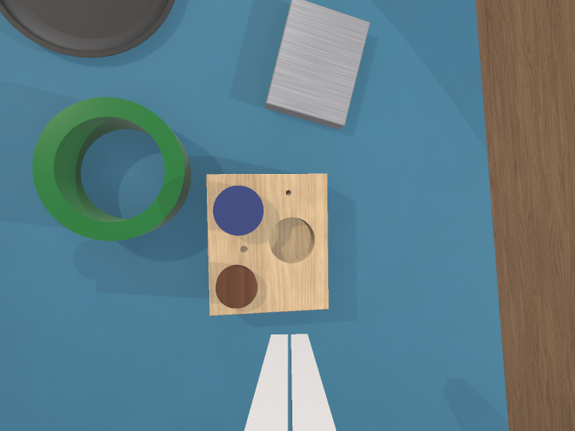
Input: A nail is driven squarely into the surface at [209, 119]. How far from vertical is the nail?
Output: Approximately 0°
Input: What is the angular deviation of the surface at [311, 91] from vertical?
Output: Approximately 90°
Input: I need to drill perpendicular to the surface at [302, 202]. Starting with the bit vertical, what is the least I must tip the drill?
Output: Approximately 0°
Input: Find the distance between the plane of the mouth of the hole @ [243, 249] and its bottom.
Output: Approximately 0.011 m
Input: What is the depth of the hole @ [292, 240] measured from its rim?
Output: Approximately 0.015 m
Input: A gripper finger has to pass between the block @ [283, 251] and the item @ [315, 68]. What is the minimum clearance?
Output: Approximately 0.048 m
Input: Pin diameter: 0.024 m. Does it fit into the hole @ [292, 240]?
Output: Yes
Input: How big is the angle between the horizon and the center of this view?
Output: Approximately 81°
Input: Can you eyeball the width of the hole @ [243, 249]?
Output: Approximately 0.005 m
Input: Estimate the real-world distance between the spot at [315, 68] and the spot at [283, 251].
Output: Approximately 0.158 m
